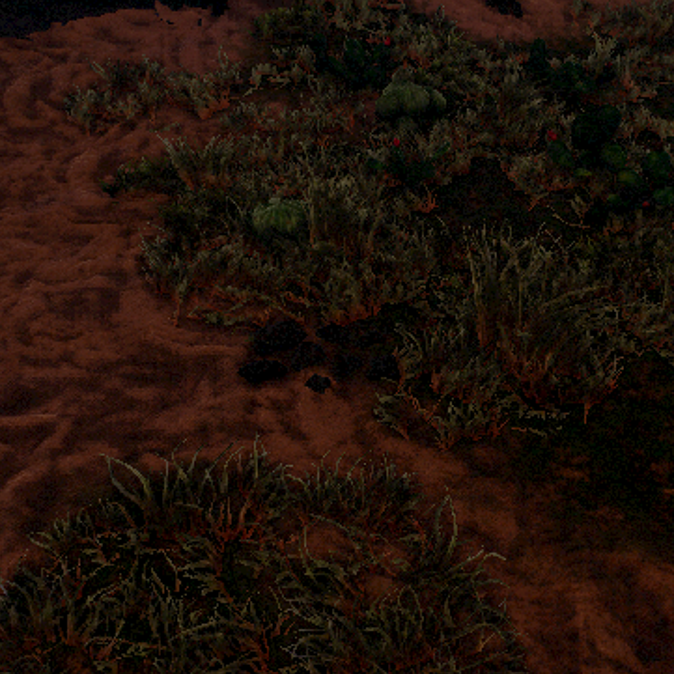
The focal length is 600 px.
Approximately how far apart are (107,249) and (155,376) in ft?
3.67

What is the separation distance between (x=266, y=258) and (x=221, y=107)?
2242mm

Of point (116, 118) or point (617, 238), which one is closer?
point (617, 238)

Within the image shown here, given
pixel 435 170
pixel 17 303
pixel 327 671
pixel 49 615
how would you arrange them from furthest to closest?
1. pixel 435 170
2. pixel 17 303
3. pixel 49 615
4. pixel 327 671

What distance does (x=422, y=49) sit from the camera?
17.9 ft

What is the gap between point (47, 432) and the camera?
226 cm

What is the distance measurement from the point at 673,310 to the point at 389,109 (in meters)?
2.63

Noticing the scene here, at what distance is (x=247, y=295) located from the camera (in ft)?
9.22

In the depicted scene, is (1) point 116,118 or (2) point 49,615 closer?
(2) point 49,615

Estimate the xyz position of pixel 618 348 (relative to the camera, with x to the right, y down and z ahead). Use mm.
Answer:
(1176, 49, 2356)

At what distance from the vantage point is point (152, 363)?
2.57 metres

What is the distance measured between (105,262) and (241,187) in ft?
2.78

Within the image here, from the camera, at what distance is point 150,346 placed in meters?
2.64

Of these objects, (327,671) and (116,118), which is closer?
(327,671)

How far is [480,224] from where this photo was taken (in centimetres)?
330

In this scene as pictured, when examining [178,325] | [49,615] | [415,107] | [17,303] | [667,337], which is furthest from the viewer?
[415,107]

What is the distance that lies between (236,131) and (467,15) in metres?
3.19

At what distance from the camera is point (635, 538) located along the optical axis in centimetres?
164

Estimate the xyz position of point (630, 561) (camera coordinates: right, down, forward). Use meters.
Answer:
(0.86, 0.66, 1.60)

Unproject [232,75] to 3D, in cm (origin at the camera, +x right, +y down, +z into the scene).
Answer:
(-77, -203, 509)

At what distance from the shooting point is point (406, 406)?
86.3 inches

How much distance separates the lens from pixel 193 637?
146cm

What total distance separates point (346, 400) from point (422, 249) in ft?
3.34
